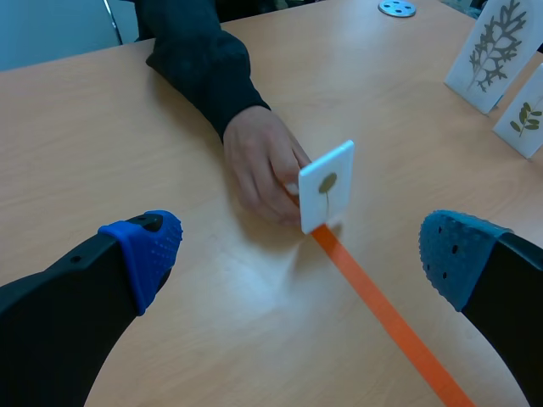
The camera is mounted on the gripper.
The spot at pixel (477,165) is farther from the camera than the spot at pixel (145,251) by 0.300 m.
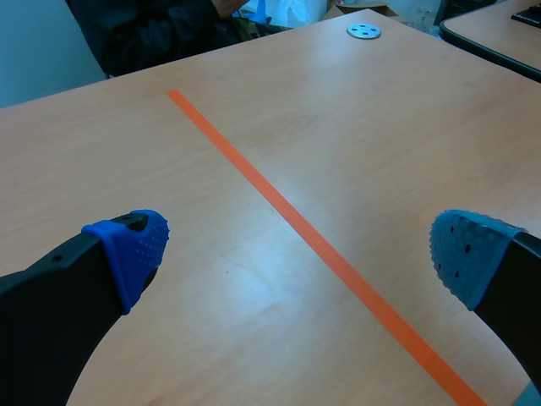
The spot at pixel (382,93) is farther from the camera than the spot at pixel (450,317) by 0.228 m.
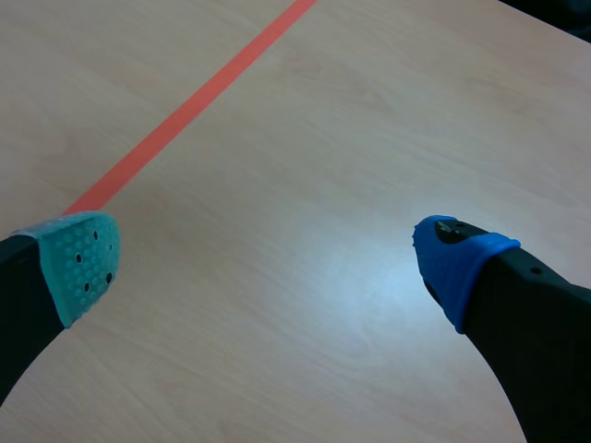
The spot at pixel (464,28) is farther from the camera than the spot at pixel (497,173) by 0.097 m.
